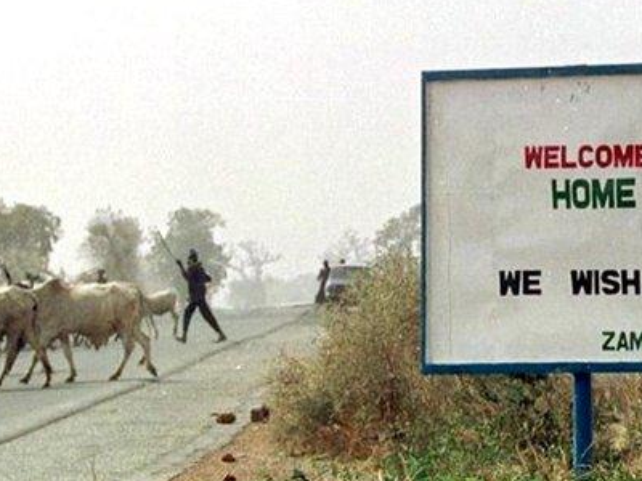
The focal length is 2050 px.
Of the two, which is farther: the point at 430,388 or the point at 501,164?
the point at 430,388

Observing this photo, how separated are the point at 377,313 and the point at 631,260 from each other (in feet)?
21.9

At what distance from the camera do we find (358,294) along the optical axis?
18503 mm

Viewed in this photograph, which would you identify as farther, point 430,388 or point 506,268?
point 430,388

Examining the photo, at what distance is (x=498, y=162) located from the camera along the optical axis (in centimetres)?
1036

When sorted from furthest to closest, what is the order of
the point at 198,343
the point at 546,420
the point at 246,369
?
the point at 198,343, the point at 246,369, the point at 546,420

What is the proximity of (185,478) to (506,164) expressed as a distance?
5.30 m

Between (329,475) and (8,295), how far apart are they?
59.3ft

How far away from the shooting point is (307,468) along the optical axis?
15281 millimetres

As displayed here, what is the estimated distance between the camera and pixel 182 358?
1513 inches

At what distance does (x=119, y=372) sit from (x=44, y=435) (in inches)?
427

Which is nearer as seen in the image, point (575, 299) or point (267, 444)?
point (575, 299)

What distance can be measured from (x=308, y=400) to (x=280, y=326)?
43.7 m

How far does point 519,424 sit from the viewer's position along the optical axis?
44.3 ft

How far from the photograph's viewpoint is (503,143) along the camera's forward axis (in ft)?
34.0

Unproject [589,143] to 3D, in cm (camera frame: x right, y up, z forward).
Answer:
(135, 49, 1026)

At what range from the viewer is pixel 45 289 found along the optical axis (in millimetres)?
31215

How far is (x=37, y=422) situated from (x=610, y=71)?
1202cm

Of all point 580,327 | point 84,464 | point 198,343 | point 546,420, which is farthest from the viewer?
point 198,343

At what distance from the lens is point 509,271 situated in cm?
1038

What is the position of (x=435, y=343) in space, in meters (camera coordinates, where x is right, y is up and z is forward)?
(0.58, -0.53, 10.44)

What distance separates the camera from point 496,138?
1035 cm

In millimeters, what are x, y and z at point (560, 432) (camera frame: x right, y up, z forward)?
(1576, -1259, 13495)
